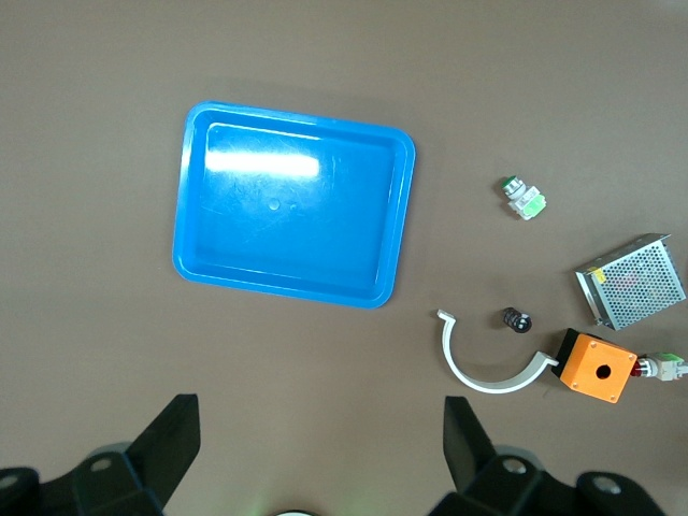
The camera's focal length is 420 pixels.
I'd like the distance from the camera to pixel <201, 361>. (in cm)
66.9
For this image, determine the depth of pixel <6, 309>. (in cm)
66.5
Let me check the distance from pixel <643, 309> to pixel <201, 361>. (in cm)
67.7
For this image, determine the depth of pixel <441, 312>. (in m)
0.630
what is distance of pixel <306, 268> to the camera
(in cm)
64.3
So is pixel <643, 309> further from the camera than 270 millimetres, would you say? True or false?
True
